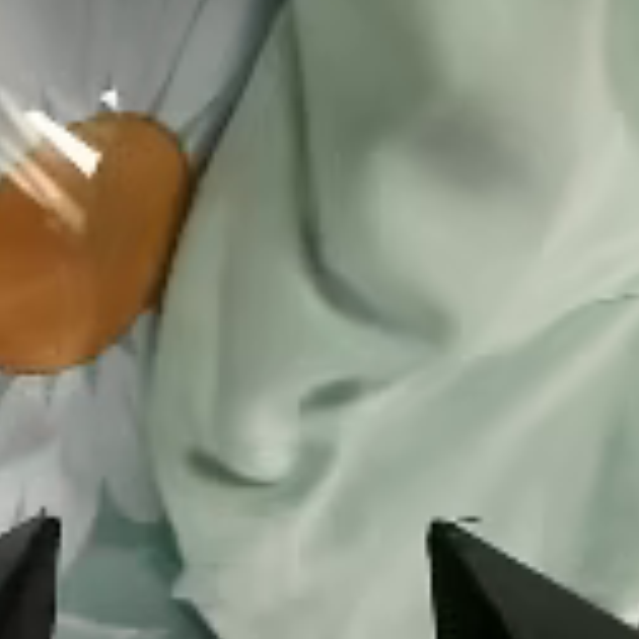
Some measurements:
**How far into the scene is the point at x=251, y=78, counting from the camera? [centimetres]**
17.1 centimetres

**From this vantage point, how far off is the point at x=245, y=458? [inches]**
8.0 inches

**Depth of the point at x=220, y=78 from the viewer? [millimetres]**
168 millimetres

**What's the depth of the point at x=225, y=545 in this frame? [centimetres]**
22.1 centimetres

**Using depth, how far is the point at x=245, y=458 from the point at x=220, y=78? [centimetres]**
6.7 centimetres

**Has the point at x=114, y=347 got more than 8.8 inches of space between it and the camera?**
No

